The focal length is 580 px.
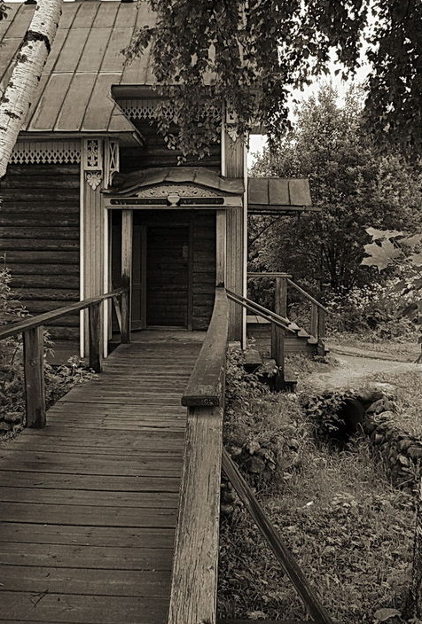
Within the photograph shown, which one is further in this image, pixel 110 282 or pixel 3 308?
pixel 110 282

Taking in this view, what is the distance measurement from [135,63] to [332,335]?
376 inches

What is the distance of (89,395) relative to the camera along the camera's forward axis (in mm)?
6008

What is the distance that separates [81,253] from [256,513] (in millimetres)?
6679

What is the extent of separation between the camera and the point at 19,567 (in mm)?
2961

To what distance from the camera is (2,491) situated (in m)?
3.77

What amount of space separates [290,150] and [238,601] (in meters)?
17.2

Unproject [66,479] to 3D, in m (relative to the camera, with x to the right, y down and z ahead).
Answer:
(-0.98, 1.14, 3.99)

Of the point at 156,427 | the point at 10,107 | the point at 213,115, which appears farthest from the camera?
the point at 213,115

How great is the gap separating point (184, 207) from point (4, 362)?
3.38 metres

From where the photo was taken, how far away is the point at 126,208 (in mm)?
8526

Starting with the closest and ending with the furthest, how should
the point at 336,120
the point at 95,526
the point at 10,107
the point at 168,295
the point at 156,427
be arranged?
the point at 95,526 → the point at 10,107 → the point at 156,427 → the point at 168,295 → the point at 336,120

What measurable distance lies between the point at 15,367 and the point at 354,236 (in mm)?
12929

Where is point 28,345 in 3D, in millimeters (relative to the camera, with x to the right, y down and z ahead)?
(-1483, 267, 4731)

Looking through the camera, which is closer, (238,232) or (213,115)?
(213,115)

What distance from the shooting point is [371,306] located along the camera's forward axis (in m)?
16.9

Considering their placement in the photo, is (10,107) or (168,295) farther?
(168,295)

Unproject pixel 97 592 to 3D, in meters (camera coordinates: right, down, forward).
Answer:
(-0.53, 1.32, 2.79)

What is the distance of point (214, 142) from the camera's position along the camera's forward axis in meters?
8.92

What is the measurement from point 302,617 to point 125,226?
20.4 feet

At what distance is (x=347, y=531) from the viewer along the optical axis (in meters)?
5.05

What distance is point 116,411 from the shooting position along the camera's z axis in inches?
217

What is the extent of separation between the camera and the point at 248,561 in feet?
14.7
